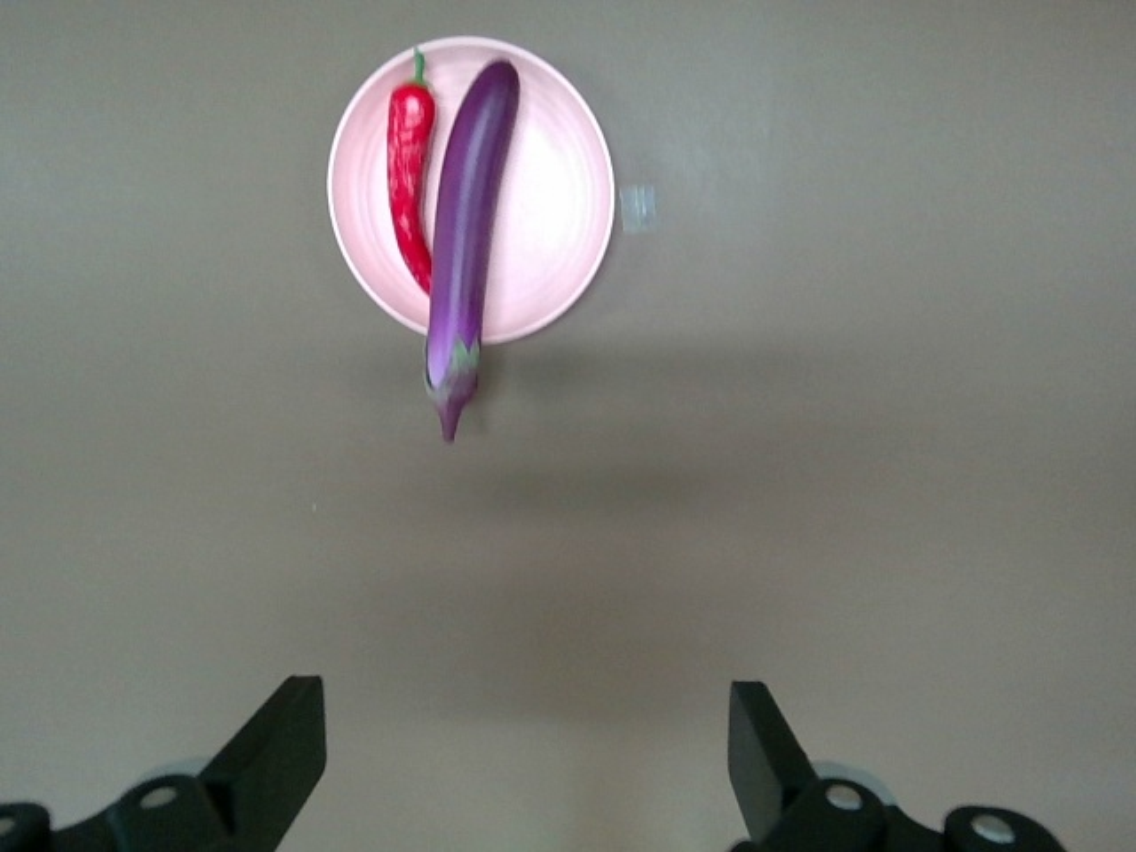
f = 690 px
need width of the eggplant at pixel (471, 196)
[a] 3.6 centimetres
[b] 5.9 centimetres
[a] 3.6 centimetres
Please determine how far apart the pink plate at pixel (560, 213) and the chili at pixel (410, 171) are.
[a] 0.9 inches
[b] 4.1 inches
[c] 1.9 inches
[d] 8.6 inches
[b] 4.1 inches
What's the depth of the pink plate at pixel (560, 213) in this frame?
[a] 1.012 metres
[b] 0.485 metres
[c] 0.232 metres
[b] 0.485 metres
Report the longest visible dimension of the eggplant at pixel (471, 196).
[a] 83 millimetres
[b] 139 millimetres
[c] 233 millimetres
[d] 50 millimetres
[c] 233 millimetres
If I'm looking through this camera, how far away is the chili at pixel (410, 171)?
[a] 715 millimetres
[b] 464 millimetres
[b] 464 millimetres
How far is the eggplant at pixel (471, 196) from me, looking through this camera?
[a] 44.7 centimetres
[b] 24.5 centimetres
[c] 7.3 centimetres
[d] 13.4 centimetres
[a] 44.7 centimetres
